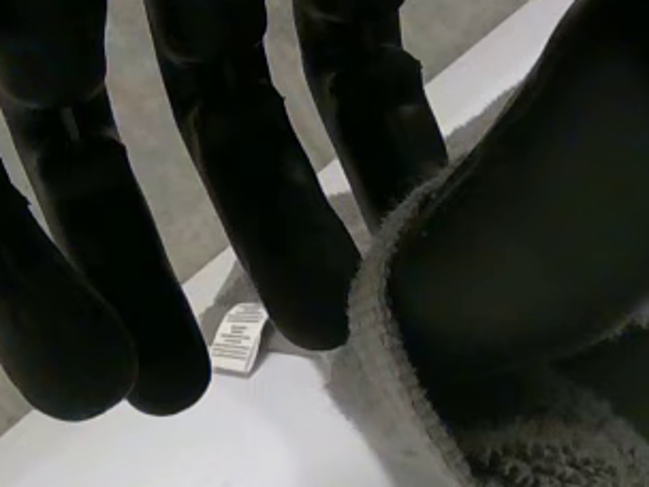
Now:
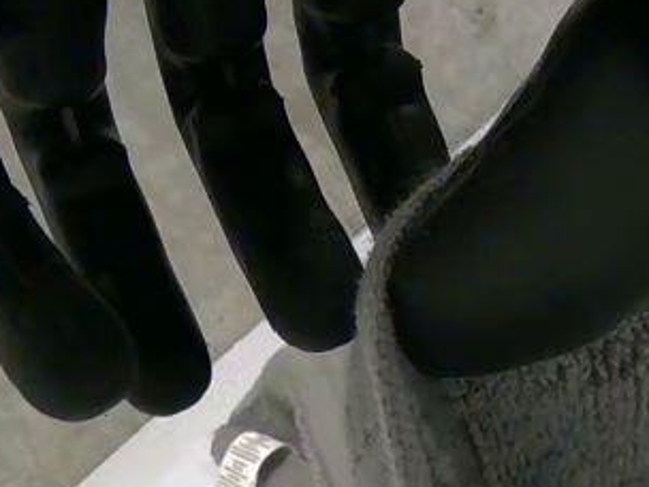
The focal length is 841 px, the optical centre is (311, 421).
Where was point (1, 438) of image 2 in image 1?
out of view
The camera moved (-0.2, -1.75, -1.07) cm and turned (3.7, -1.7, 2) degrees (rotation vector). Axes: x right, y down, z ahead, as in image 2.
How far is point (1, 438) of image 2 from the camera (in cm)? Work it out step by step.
Match in image 1: out of view, so can't triangulate
Depth: about 65.3 cm
